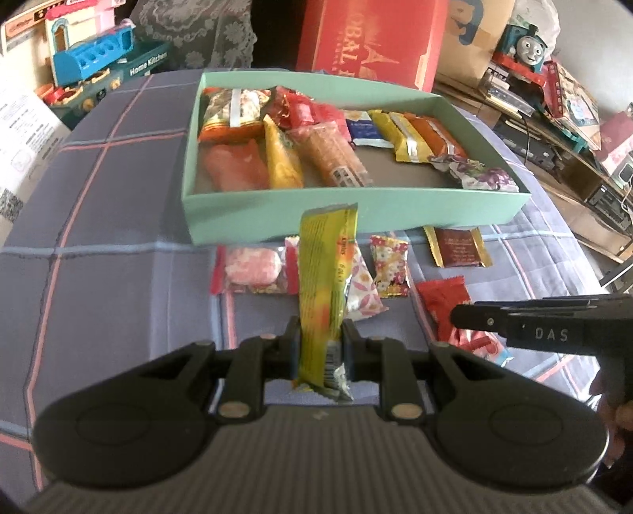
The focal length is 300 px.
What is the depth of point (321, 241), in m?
0.153
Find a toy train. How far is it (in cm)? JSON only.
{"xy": [526, 44], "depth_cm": 52.6}
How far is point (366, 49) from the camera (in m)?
0.558
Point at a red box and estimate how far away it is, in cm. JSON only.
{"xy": [372, 40], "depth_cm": 54.4}
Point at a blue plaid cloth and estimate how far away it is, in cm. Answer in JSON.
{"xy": [98, 237], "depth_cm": 20.8}
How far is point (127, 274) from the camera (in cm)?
19.7
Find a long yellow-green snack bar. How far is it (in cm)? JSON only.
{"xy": [324, 277], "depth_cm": 14.8}
